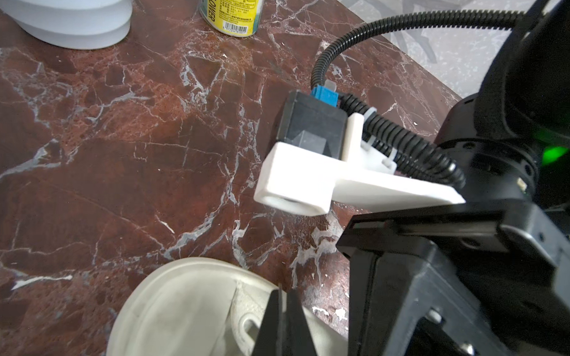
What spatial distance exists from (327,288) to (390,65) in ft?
1.369

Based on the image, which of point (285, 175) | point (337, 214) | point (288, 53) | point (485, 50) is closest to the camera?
point (285, 175)

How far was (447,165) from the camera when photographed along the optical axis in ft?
0.313

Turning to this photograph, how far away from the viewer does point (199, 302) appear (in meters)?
0.114

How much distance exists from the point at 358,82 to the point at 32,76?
387 mm

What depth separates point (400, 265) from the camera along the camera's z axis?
3.69 inches

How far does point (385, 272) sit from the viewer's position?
3.92 inches

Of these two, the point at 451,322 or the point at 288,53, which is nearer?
the point at 451,322

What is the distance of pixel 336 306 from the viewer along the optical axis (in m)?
0.191

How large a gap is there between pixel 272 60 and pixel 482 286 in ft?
1.014

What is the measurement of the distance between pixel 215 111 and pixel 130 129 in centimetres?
8.0

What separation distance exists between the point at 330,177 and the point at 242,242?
124 mm

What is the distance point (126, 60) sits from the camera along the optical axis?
221 millimetres

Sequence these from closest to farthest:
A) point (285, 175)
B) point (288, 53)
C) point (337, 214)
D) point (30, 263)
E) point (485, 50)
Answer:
point (285, 175)
point (30, 263)
point (337, 214)
point (288, 53)
point (485, 50)

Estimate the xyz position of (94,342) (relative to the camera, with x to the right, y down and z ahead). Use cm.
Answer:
(-11.7, 9.5, 13.0)

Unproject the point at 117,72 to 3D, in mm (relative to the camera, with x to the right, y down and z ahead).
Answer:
(-165, -97, 212)

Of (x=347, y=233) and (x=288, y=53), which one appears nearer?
(x=347, y=233)

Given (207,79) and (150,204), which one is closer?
(150,204)

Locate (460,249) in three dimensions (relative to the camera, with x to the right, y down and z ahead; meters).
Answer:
(0.077, 0.029, 0.093)

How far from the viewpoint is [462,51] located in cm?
49.1

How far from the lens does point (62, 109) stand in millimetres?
180

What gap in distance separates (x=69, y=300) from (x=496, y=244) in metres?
0.227

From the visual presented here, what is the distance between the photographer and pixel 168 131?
205 millimetres
